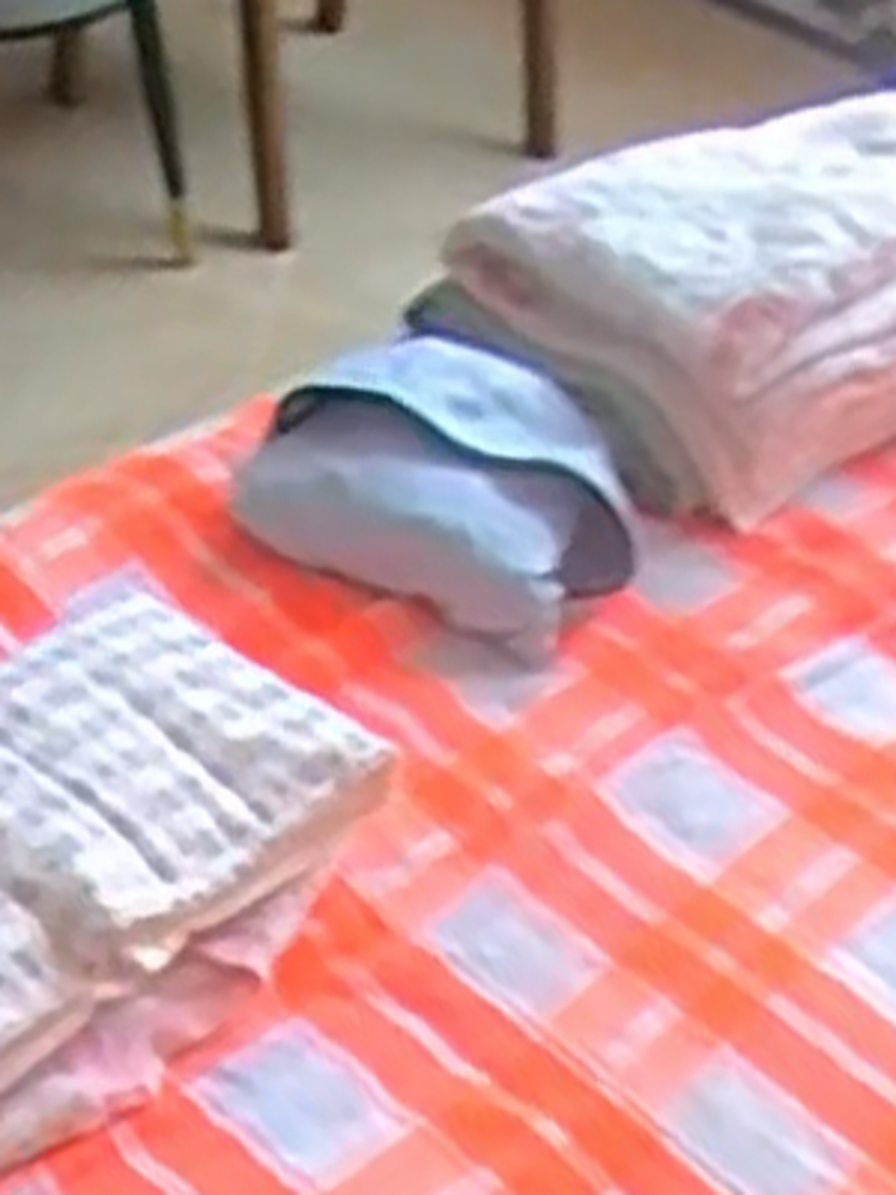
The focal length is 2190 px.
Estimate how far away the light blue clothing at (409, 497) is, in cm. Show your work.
Edges: (273, 414), (634, 567)
Real size ≈ 26.6 cm
Size in pixels = √((634 − 273)² + (567 − 414)²) = 392 px
Depth = focal length × real size / size in pixels = 2190 × 26.6 / 392 = 148.6 cm
